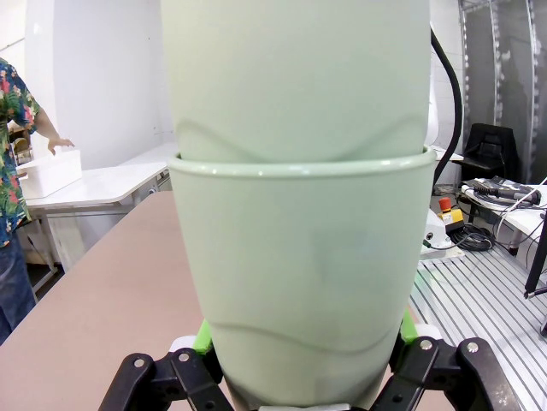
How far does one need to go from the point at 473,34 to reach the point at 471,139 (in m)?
1.418

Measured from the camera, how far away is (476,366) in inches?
2.83

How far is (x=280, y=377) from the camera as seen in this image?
0.277ft

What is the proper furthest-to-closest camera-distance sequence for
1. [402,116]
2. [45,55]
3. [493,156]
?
[493,156], [45,55], [402,116]

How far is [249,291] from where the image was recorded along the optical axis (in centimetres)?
7.4

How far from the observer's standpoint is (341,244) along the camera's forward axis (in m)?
0.067

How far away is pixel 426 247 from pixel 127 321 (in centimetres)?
72.9

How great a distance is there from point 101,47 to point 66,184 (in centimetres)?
142.1

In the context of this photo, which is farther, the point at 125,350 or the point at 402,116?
the point at 125,350

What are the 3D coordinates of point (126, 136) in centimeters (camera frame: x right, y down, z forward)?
(-132.3, -66.8, 250.2)

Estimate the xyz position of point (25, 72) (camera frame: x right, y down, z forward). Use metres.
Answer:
(-1.585, -0.881, 1.354)

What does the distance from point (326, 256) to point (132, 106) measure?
9.958ft

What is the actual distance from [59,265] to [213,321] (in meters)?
3.006

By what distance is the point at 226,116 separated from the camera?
0.062 meters

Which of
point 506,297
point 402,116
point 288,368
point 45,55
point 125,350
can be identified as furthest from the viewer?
point 45,55

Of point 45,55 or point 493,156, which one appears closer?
point 45,55

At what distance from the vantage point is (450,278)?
674mm

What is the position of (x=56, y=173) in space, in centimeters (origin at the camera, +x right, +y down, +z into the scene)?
(-98.2, -17.1, 114.7)

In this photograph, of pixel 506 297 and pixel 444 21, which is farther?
pixel 444 21

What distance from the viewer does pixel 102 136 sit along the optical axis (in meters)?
2.090

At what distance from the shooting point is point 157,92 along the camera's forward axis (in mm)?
3161

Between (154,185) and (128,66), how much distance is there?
1803mm

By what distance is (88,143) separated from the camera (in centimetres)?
189.9
